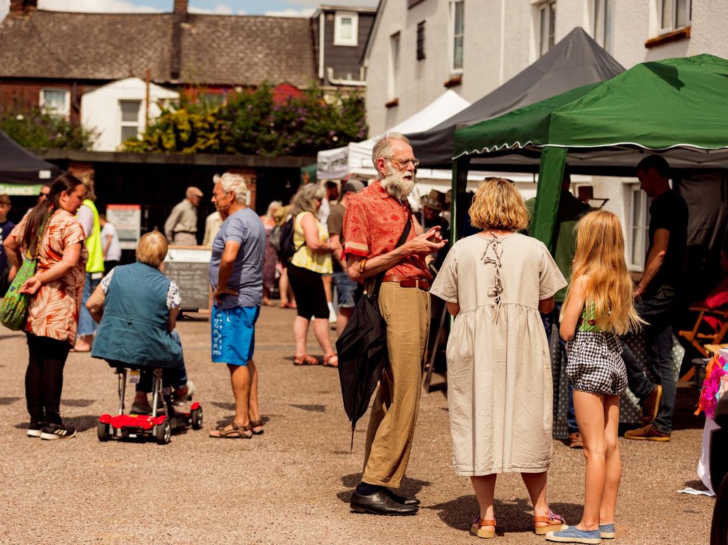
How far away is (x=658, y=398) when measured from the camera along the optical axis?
49.0 feet

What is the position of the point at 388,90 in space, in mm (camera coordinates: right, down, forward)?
(616, -4577, 50444)

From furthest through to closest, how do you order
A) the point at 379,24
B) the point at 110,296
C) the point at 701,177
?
the point at 379,24 → the point at 701,177 → the point at 110,296

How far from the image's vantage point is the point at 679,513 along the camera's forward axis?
439 inches

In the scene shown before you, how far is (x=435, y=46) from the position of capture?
43503 mm

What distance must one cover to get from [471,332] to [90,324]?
14.3 m

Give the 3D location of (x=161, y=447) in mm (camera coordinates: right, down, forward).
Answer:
(-1414, 1221, 14025)

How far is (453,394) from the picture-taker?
33.0ft

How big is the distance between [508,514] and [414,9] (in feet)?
120

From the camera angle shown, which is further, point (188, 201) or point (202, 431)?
point (188, 201)

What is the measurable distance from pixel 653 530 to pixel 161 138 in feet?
147

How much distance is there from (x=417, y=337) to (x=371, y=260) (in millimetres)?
486

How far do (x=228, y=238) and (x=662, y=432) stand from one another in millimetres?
3600

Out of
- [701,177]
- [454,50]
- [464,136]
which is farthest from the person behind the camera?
[454,50]

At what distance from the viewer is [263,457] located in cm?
1348

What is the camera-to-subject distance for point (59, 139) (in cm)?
7842

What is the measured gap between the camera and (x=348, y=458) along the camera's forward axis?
13571mm

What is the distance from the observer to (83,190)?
14698mm

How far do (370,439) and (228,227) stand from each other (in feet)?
11.1

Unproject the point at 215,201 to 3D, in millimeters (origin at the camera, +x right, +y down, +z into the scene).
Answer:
(-1073, -509, 14498)

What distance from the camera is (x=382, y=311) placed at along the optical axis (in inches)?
422

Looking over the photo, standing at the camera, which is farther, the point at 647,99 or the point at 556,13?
the point at 556,13

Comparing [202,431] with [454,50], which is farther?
[454,50]
